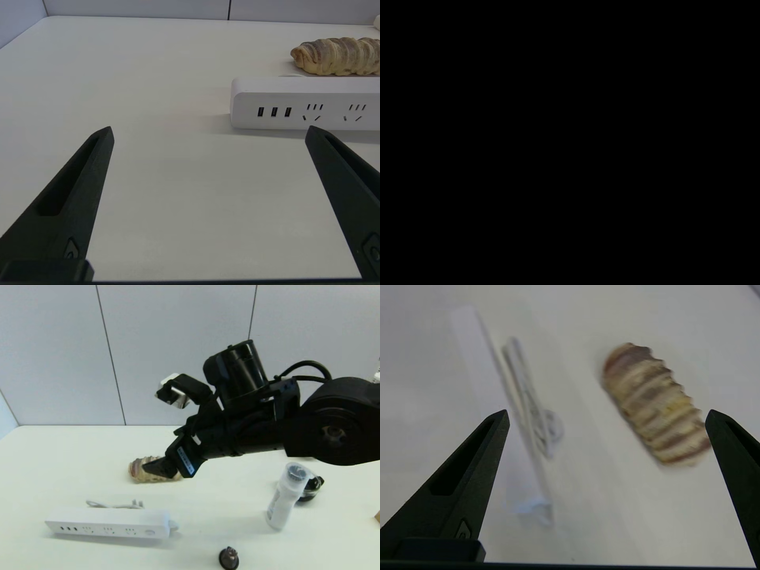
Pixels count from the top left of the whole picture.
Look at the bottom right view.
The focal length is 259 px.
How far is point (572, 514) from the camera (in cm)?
27.6
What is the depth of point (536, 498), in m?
0.275
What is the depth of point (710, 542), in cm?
28.1
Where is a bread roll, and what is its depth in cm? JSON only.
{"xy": [654, 424], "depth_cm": 28.3}
